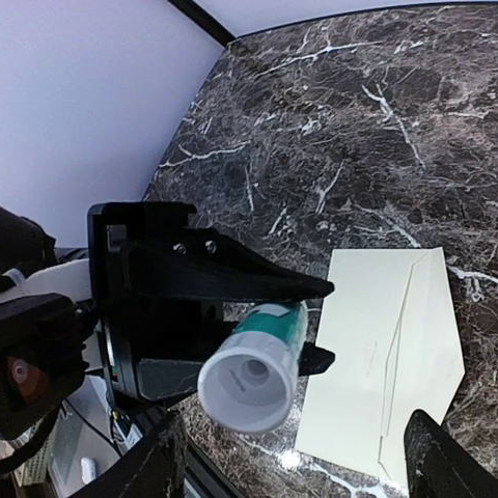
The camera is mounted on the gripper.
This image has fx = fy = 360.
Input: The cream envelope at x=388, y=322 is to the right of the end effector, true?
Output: yes
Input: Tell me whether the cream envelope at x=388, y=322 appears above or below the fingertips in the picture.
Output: above
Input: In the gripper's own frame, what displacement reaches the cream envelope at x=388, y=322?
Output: right: 8.7 cm, down: 11.3 cm and forward: 20.1 cm
